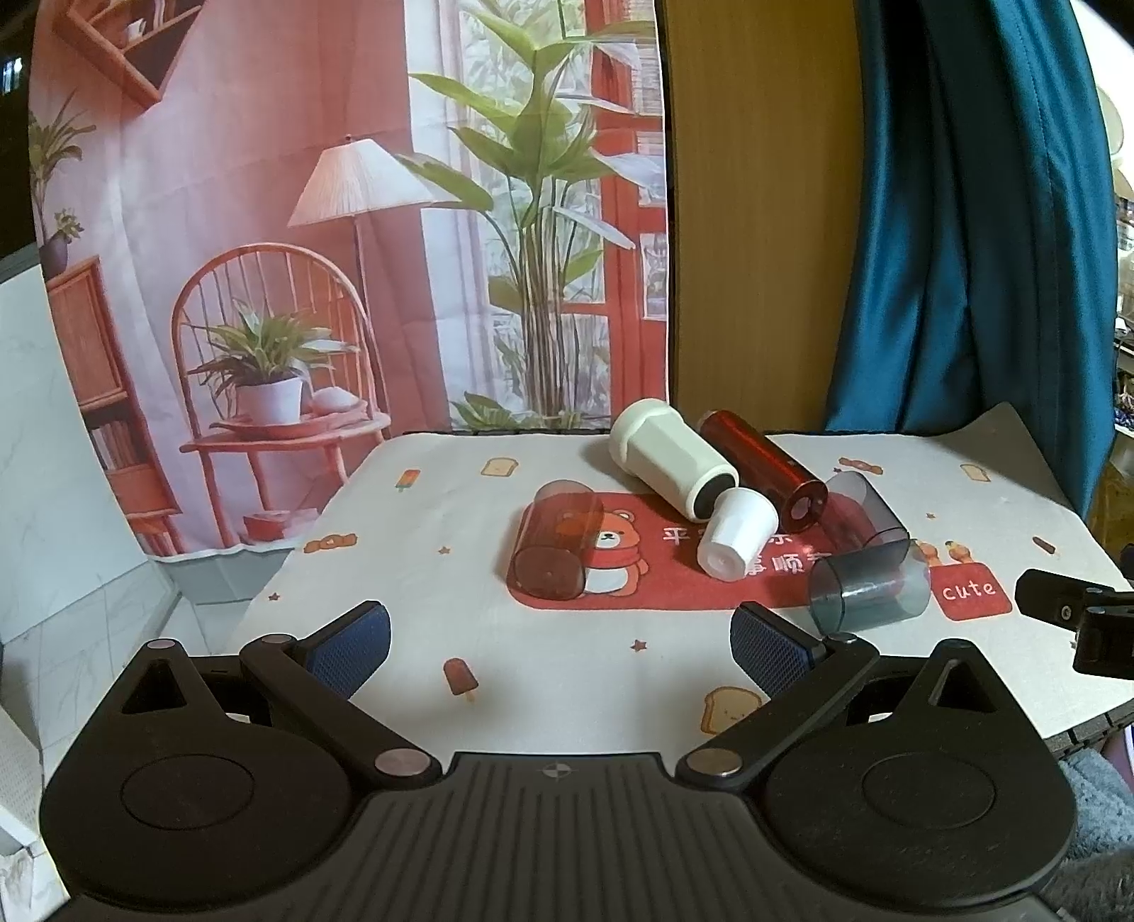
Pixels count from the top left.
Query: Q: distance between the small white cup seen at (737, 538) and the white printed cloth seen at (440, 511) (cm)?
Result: 31.8 cm.
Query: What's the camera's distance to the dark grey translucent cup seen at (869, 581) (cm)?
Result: 35.8 cm.
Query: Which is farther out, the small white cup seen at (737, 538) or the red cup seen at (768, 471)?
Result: The red cup.
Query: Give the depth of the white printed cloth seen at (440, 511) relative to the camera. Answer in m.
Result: 0.575 m.
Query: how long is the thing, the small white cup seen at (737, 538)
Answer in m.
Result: 0.084 m.
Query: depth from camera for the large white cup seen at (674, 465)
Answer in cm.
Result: 51.5 cm.
